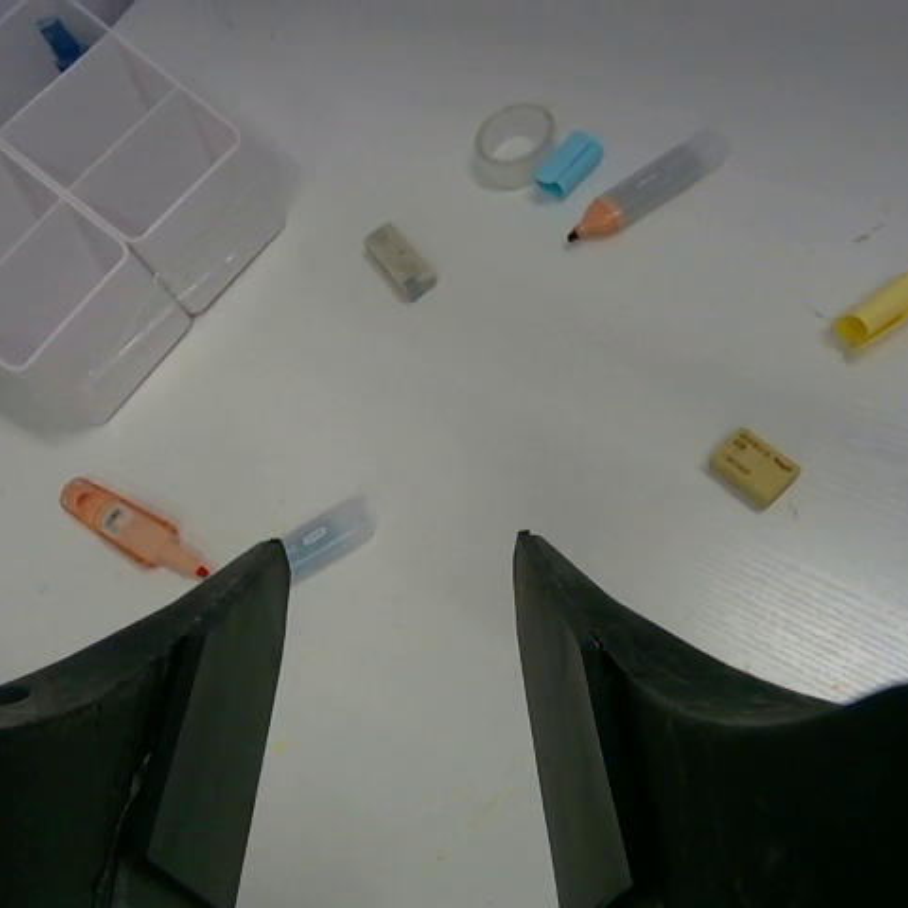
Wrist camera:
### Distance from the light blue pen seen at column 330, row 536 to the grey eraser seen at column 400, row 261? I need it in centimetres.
16.9 centimetres

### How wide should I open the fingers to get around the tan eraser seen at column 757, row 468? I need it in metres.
0.034 metres

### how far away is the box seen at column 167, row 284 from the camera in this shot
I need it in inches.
17.5 inches

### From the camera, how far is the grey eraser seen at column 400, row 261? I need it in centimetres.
43.5 centimetres

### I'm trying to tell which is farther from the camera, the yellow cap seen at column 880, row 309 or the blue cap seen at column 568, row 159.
the blue cap

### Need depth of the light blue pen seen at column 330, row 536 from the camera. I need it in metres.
0.370 metres

